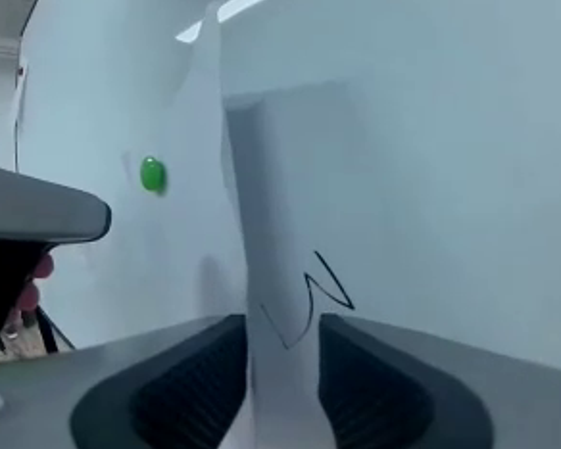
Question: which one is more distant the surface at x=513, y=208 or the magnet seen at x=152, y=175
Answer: the magnet seen at x=152, y=175

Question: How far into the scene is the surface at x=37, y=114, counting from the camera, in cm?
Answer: around 46.9 cm

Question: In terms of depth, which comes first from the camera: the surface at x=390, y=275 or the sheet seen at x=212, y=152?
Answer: the surface at x=390, y=275

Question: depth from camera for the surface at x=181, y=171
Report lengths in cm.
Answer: around 21.8 cm

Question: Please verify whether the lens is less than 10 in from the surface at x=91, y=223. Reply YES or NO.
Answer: YES

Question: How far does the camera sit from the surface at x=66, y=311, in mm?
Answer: around 512 mm

